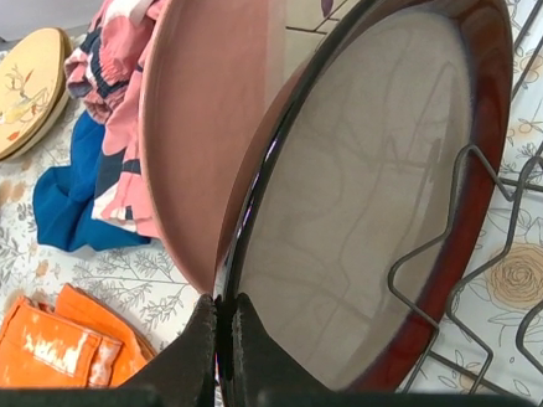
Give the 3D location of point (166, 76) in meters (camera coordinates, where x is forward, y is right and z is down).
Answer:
(0.192, -0.041, -0.049)

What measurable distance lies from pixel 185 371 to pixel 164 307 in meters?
0.335

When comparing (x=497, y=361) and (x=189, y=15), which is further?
(x=497, y=361)

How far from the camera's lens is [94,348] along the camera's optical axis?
37.0cm

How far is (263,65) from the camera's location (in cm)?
21.8

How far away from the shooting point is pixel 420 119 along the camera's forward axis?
0.218 m

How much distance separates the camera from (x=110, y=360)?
14.75 inches

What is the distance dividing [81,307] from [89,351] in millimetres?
61

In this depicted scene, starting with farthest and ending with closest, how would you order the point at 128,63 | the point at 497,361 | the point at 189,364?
1. the point at 128,63
2. the point at 497,361
3. the point at 189,364

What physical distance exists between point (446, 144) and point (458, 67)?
0.118 feet

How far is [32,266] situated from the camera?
0.526 m

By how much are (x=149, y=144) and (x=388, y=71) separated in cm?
9.6

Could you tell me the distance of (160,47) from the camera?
0.186 metres

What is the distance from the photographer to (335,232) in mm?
199

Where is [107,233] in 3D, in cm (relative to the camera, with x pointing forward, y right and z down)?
(42.2, -14.6, 2.7)

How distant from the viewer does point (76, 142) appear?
18.88 inches

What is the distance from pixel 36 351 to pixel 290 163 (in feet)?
1.162

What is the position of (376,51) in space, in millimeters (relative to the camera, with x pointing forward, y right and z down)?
(184, 37, -55)

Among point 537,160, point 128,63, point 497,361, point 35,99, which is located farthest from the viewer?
point 35,99

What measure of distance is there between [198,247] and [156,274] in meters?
0.229

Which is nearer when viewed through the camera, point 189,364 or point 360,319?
point 189,364

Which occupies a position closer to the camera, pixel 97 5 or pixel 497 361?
pixel 497 361

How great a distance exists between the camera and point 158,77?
0.620ft
